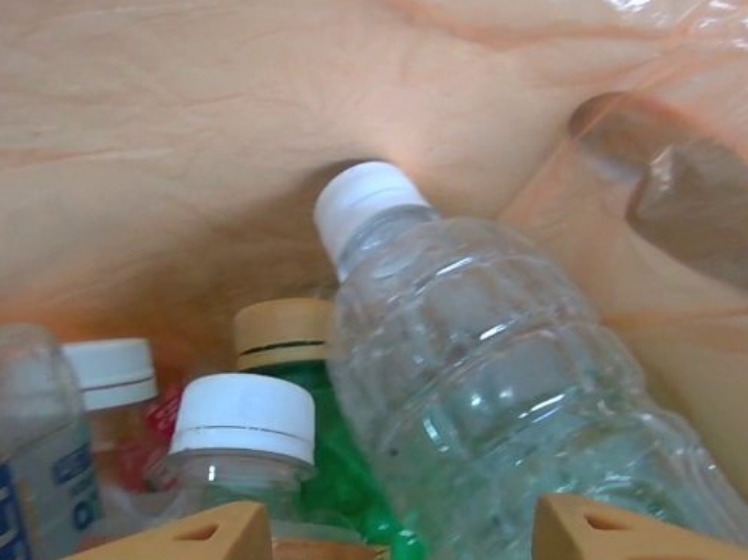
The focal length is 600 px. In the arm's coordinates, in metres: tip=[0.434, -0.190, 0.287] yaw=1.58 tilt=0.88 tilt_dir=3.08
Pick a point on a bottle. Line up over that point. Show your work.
Bottle: at (487, 394)
Going straight down, the gripper lands at: (379, 538)
Offset right in the picture ≈ 0.015 m
Offset up in the picture ≈ 0.022 m
Picture right, in the arm's axes = (cos(yaw), sin(yaw)) = (cos(1.58), sin(1.58)) = (-0.009, 1.000)
Picture up, in the arm's axes = (-sin(yaw), cos(yaw)) = (-1.000, -0.009)
Move = offset right * picture right + offset up * picture up = 0.015 * (-0.009, 1.000) + 0.022 * (-1.000, -0.009) = (-0.022, 0.015) m
Target = tip + move = (0.434, -0.190) + (-0.022, 0.015) = (0.412, -0.175) m
Length of the move = sqrt((-0.022)^2 + 0.015^2) = 0.027 m
Already lined up (within 0.02 m)? 0.027 >= 0.02, so no
